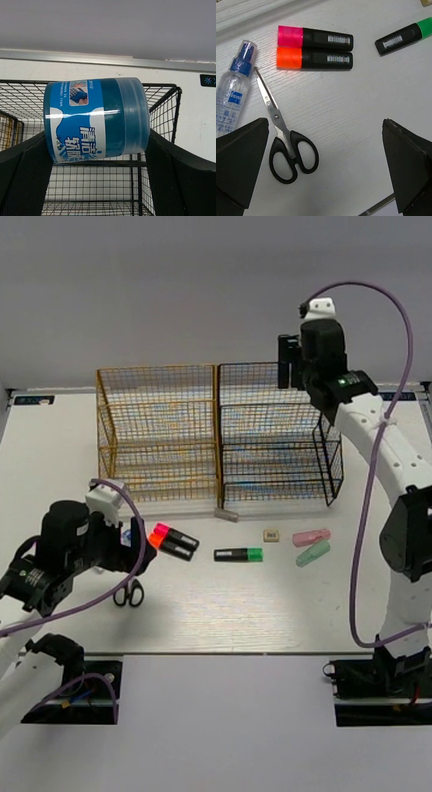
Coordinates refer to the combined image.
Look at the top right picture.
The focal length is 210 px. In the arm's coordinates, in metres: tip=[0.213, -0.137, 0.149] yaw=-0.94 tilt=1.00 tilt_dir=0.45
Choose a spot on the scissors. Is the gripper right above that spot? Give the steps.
Scissors: at (285, 140)
Where the gripper would land: (300, 121)
Offset right in the picture ~ -0.020 m
Offset up in the picture ~ -0.025 m
Picture right, in the arm's axes = (cos(yaw), sin(yaw)) = (cos(-0.94), sin(-0.94)) = (0.590, -0.808)
Picture up, in the arm's axes = (-sin(yaw), cos(yaw)) = (0.808, 0.590)
Move = offset right * picture right + offset up * picture up = -0.020 * (0.590, -0.808) + (-0.025) * (0.808, 0.590) = (-0.032, 0.001) m
Goal = tip + move = (0.213, -0.137) + (-0.032, 0.001) = (0.181, -0.136) m
Length of the move = sqrt((-0.032)**2 + 0.001**2) = 0.032 m
Lined up (within 0.02 m)? 0.032 >= 0.02, so no
